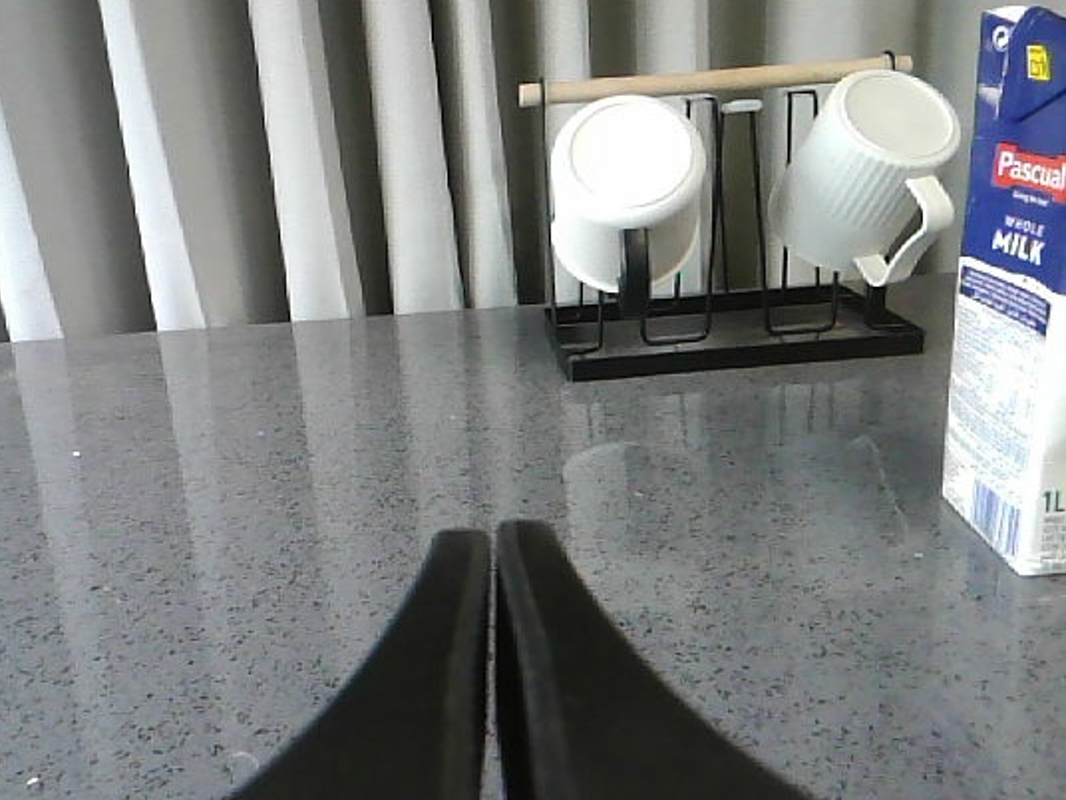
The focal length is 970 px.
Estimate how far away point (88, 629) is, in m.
0.373
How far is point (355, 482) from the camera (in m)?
0.481
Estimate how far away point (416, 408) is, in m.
0.574
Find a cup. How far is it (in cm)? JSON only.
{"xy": [846, 198], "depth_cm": 55.6}
